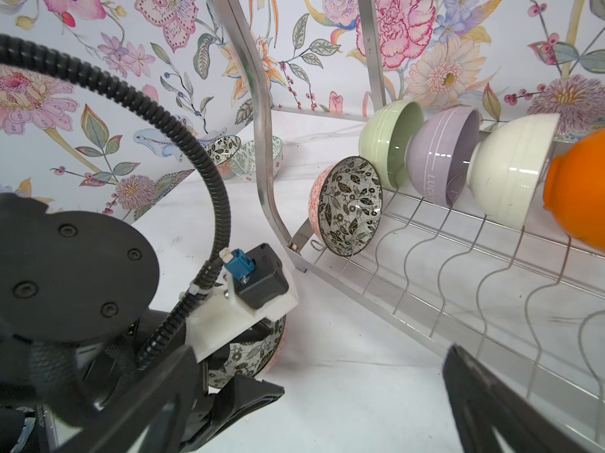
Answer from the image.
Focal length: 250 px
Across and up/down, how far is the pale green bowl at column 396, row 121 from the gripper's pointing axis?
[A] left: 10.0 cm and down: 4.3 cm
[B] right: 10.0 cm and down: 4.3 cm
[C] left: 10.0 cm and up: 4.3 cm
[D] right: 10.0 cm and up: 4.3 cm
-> D
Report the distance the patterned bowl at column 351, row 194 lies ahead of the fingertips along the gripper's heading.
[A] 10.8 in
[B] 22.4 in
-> A
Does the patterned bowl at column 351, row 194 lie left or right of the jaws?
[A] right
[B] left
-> A
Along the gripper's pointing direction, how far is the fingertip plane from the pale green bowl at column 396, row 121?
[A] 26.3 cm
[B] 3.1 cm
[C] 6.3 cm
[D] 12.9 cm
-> A
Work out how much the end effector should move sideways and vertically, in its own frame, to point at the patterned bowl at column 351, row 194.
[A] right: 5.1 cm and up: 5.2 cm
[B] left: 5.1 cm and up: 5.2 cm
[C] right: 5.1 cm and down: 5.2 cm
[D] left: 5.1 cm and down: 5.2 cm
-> C
